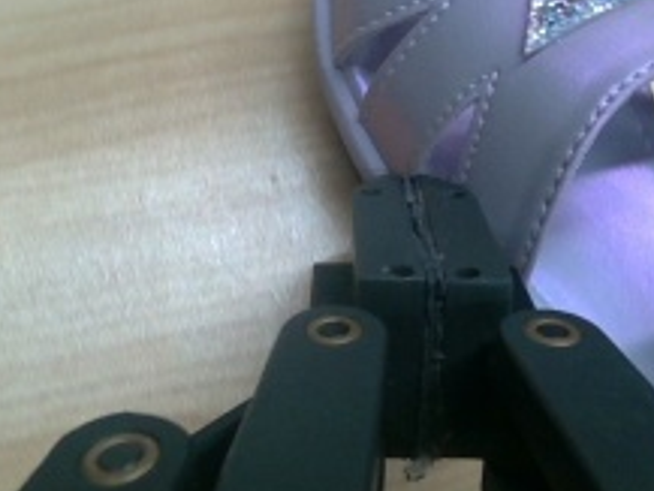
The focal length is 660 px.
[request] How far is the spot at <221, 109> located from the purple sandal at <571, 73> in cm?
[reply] 6.3 cm
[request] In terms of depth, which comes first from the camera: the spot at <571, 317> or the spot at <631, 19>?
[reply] the spot at <571, 317>
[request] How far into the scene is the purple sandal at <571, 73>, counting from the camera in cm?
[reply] 10.0 cm
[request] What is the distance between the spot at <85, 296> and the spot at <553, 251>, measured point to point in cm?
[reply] 7.8 cm
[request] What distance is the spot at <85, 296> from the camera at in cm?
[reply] 10.9 cm
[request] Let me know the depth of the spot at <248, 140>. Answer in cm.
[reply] 12.3 cm
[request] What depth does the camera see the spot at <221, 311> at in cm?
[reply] 11.3 cm
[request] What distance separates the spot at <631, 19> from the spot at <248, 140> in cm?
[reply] 6.9 cm
